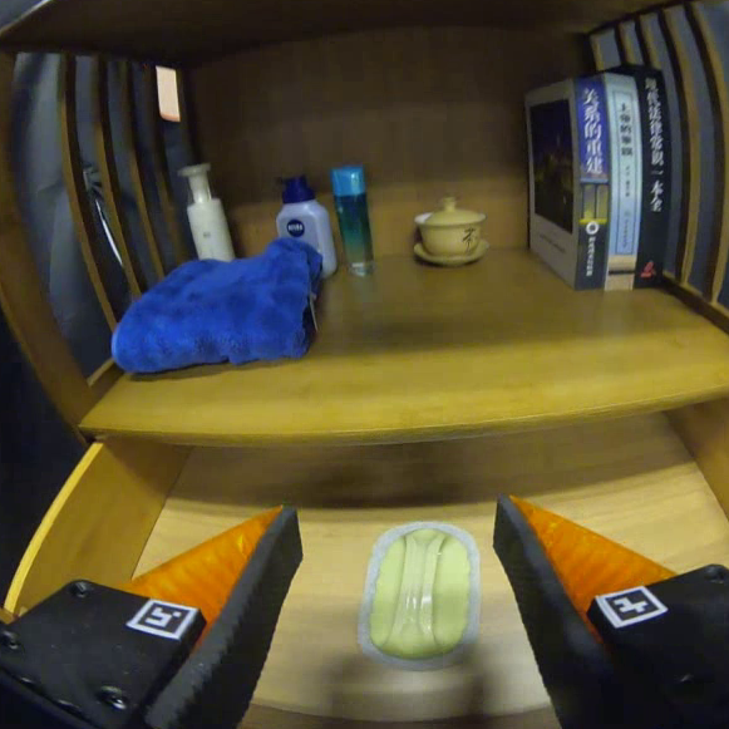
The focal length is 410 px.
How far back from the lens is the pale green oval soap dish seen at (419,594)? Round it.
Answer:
Estimated at 23 centimetres.
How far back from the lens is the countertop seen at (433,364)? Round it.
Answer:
Estimated at 28 centimetres.
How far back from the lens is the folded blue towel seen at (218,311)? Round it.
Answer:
Estimated at 28 centimetres.
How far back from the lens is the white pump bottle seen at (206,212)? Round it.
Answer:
Estimated at 41 centimetres.
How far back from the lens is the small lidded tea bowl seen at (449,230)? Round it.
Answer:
Estimated at 43 centimetres.
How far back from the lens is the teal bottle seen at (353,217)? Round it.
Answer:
Estimated at 44 centimetres.
